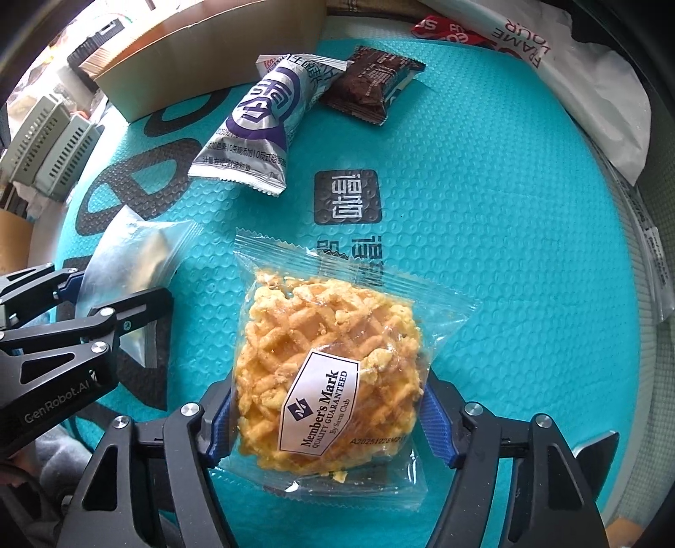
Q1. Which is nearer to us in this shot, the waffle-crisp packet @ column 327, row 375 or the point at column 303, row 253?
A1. the waffle-crisp packet @ column 327, row 375

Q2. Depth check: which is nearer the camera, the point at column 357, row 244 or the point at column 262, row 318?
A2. the point at column 262, row 318

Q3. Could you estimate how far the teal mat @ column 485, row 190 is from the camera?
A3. about 0.139 metres

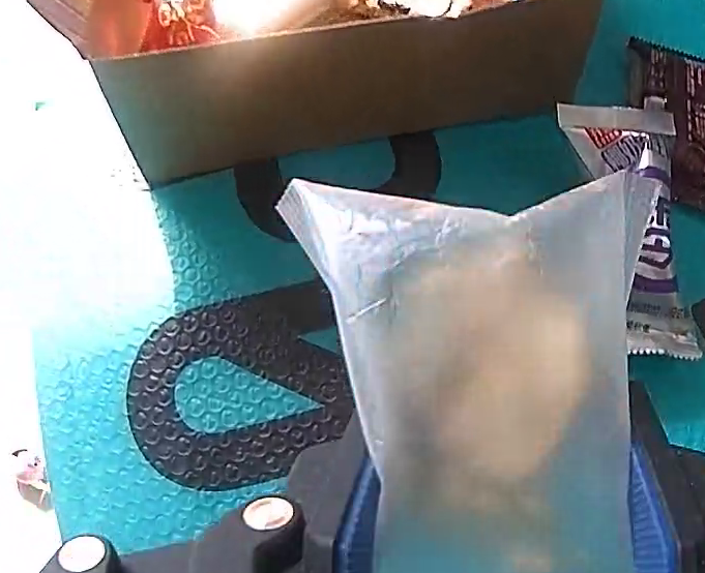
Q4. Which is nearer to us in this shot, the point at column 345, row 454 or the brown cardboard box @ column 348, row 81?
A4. the point at column 345, row 454

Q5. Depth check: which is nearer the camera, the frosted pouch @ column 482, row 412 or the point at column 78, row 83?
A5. the frosted pouch @ column 482, row 412

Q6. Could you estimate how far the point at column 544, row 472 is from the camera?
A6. about 0.095 metres

